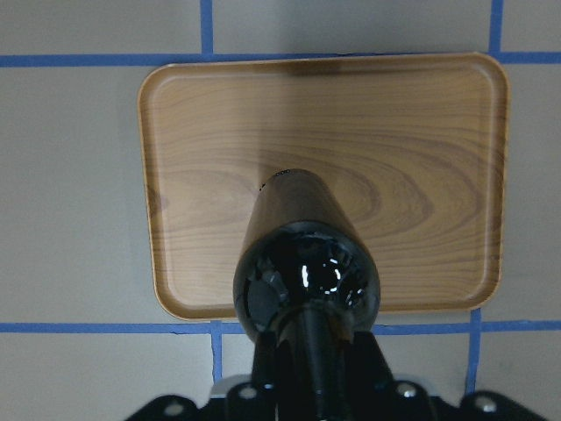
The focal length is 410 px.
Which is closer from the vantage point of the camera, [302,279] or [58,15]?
[302,279]

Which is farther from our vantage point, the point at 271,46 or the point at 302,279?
the point at 271,46

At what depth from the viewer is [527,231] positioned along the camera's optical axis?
14.38 inches

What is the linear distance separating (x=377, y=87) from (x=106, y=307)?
12.32 inches

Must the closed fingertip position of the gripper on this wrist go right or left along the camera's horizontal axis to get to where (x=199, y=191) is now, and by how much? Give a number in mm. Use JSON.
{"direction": "left", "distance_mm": 86}

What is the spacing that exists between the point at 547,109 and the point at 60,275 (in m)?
0.457

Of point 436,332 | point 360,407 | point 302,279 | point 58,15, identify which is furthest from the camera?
point 436,332

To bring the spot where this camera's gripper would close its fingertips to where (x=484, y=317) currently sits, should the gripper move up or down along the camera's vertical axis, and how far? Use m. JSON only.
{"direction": "down", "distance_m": 0.043}

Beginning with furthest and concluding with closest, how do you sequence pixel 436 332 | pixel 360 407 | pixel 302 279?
pixel 436 332, pixel 302 279, pixel 360 407

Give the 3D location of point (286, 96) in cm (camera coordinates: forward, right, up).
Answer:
(34.4, 0.2, 9.6)

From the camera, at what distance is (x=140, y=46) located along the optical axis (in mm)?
339

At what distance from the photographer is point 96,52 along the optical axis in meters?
0.340

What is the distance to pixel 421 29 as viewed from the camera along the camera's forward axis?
337mm

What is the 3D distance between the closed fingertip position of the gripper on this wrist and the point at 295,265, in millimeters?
41

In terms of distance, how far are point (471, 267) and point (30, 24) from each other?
1.426ft

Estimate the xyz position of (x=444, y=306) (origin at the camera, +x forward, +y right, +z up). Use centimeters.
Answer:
(36.8, 14.6, -8.8)

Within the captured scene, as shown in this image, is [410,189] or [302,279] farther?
[410,189]

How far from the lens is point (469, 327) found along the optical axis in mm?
380

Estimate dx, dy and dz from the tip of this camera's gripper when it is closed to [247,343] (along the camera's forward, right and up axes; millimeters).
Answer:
(221, -46, -67)

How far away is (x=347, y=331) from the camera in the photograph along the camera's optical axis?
162mm

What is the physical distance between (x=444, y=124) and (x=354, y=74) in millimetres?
88

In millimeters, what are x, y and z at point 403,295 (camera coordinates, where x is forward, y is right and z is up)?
(371, 109, -78)

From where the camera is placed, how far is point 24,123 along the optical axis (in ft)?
1.145

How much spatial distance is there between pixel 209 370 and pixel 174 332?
5.0 cm

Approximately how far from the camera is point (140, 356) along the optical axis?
1.258 feet

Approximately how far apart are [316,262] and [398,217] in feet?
0.649

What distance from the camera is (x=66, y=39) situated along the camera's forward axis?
13.31 inches
